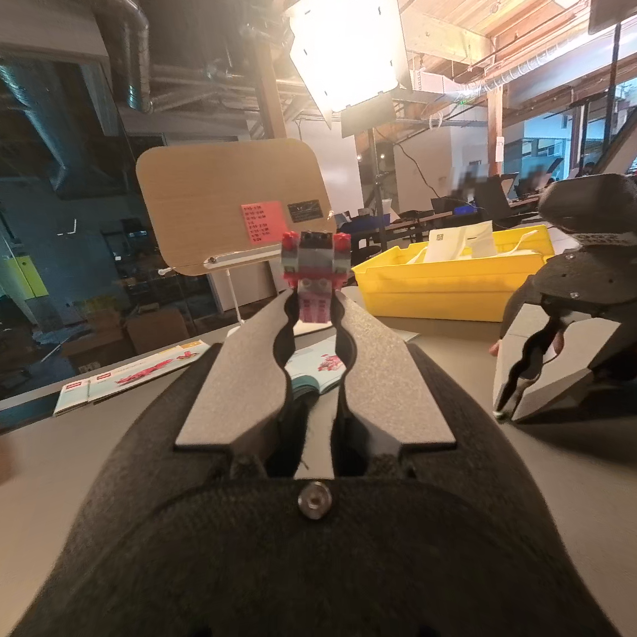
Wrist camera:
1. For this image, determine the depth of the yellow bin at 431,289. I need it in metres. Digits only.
0.433
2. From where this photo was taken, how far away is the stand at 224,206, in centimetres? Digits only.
50.2
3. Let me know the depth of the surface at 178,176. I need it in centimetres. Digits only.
48.1
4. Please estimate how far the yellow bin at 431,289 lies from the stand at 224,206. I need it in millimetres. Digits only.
401
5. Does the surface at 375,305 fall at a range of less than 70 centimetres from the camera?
yes
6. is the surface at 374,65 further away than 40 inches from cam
no
